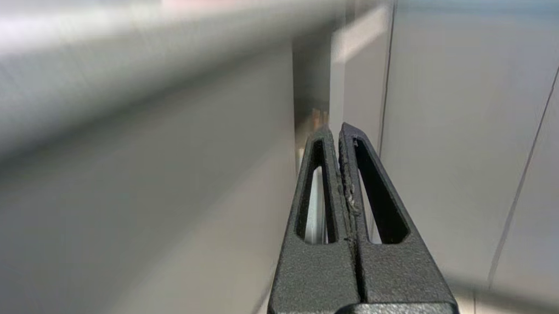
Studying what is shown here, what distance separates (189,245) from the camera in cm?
33.1

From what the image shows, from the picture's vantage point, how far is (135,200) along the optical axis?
10.27 inches

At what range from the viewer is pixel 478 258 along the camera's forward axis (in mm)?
893

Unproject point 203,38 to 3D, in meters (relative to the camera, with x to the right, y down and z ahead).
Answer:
(-0.052, -0.081, 0.247)

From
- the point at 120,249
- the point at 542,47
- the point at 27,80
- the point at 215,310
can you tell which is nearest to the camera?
the point at 27,80

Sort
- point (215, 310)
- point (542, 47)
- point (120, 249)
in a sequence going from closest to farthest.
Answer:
1. point (120, 249)
2. point (215, 310)
3. point (542, 47)

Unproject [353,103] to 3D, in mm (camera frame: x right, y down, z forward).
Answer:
(105, -76, 502)

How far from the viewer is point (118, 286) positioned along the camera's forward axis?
0.867ft

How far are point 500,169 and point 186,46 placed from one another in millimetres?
762

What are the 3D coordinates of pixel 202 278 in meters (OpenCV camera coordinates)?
(-0.076, 0.121, 0.363)

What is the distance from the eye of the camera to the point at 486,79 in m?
0.68

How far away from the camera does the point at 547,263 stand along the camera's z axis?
32.29 inches

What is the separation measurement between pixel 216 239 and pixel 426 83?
22.40 inches

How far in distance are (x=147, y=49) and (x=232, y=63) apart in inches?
5.29

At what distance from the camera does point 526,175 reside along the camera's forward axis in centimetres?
74.2

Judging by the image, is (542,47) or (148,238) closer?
(148,238)

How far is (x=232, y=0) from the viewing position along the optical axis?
273 mm

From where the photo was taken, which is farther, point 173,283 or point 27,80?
point 173,283

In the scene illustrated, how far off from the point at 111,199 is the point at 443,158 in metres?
0.74

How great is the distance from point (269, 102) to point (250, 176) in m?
0.09

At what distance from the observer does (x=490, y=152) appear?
74.8 centimetres

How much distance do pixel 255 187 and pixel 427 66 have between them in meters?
0.49

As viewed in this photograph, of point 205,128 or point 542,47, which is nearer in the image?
point 205,128
